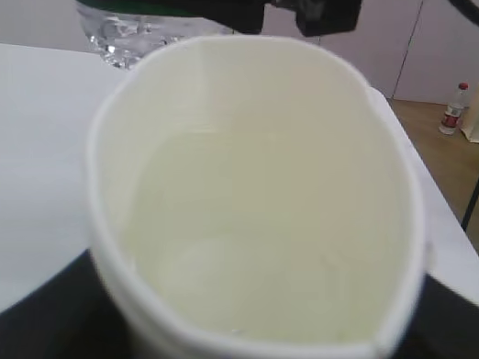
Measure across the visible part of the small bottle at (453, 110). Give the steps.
Actual size: about 22.4 cm
Endpoints: (445, 133), (465, 82)
Size in pixels = sqrt((465 - 445)^2 + (133 - 82)^2) = 55 px
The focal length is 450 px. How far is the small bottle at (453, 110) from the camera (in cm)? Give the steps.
Depth = focal length * actual size / size in pixels = 450 * 22.4 / 55 = 183.3 cm
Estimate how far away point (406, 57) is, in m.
1.94
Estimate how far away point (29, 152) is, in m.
0.34
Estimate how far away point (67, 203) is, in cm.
29.6
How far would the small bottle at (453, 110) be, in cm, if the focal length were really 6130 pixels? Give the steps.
Depth = focal length * actual size / size in pixels = 6130 * 22.4 / 55 = 2496.6 cm
